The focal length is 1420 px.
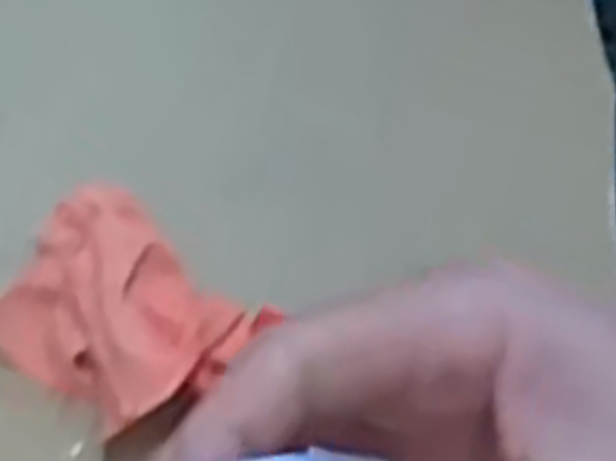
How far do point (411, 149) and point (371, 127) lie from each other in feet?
0.062

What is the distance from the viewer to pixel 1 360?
0.336m

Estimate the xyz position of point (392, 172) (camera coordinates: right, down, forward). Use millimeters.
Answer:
(35, -24, 591)

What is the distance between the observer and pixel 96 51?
57.1 cm

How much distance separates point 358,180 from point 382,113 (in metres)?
0.033

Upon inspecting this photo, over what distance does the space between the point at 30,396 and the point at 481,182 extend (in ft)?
0.997

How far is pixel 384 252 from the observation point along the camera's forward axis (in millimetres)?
612

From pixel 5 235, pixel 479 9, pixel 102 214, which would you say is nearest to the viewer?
pixel 102 214

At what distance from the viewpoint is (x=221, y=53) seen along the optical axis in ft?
1.869

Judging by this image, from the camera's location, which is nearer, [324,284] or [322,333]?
[322,333]

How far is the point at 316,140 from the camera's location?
0.587 meters

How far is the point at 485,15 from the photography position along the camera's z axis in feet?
1.793

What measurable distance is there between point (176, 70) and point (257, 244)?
0.280 ft

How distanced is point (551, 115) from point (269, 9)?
12.0 centimetres

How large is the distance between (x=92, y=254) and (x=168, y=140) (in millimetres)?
274

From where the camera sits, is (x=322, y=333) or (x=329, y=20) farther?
(x=329, y=20)

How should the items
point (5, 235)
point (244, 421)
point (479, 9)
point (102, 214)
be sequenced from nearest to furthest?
point (244, 421) < point (102, 214) < point (479, 9) < point (5, 235)

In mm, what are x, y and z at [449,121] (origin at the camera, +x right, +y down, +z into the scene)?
(57, -44, 579)

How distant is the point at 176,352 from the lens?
311 millimetres

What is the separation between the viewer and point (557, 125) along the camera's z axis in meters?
0.573

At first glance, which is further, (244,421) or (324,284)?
(324,284)

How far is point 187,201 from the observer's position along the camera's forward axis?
1.989 ft

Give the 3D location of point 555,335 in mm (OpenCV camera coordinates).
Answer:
(44, 19, 257)
